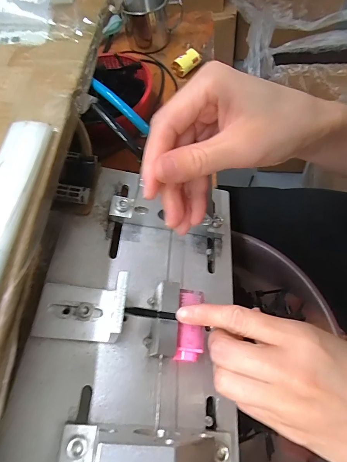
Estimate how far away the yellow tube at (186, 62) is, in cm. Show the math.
Edge pixels: (175, 72), (199, 53)
Real size ≈ 4.6 cm
Size in pixels = √((199 − 175)² + (72 − 53)²) = 31 px
Focal length ≈ 300 px
Distance = focal length × real size ÷ size in pixels = 300 × 4.6 ÷ 31 = 44.5 cm
